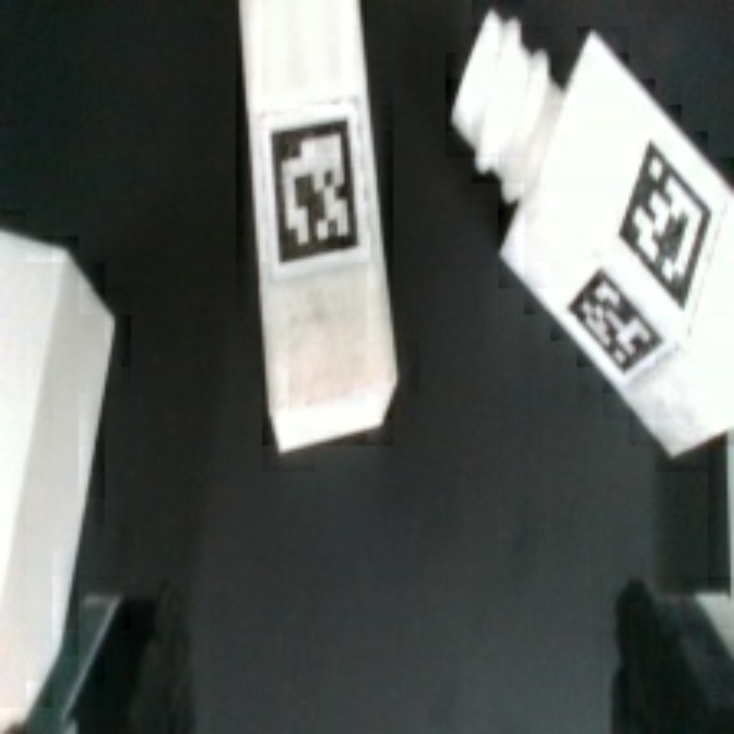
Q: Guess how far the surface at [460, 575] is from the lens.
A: 0.145 m
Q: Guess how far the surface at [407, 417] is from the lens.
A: 0.151 m
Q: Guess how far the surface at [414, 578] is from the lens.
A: 0.144 m
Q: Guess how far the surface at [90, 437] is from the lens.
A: 0.138 m
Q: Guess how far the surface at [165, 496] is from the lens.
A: 0.141 m
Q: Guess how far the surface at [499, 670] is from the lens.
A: 0.142 m
